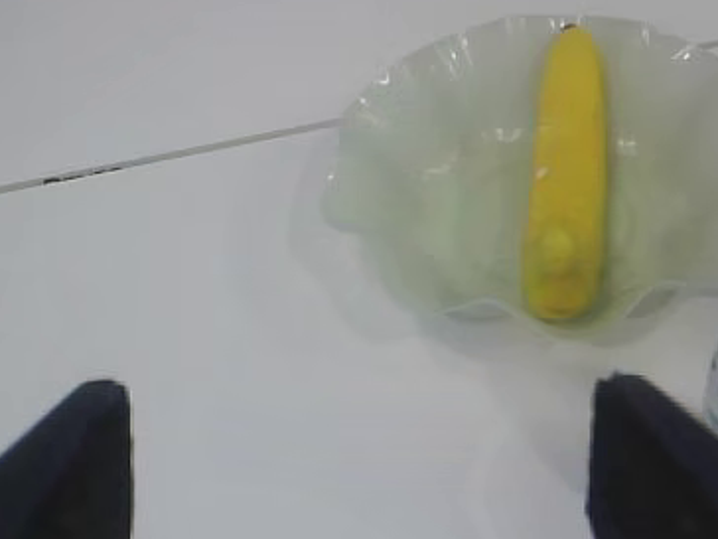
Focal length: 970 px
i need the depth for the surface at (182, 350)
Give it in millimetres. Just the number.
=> 505
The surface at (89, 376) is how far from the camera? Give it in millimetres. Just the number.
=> 505
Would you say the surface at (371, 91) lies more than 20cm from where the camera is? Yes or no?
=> Yes.
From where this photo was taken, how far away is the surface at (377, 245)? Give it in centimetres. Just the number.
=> 47.0
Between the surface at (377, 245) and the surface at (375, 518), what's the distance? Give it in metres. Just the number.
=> 0.125
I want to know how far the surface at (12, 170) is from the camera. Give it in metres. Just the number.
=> 0.619
